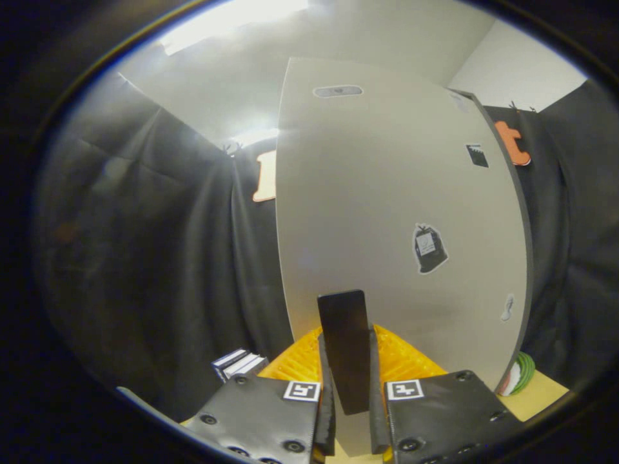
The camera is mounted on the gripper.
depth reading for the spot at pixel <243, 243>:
87.7 cm
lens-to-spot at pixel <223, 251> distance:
86.9 cm
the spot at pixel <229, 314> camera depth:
78.0 cm
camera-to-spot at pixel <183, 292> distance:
65.4 cm
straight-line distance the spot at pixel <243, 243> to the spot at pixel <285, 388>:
85.8 cm
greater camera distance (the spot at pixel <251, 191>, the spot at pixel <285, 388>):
The spot at pixel <251, 191>
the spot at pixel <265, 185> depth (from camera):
92.4 cm
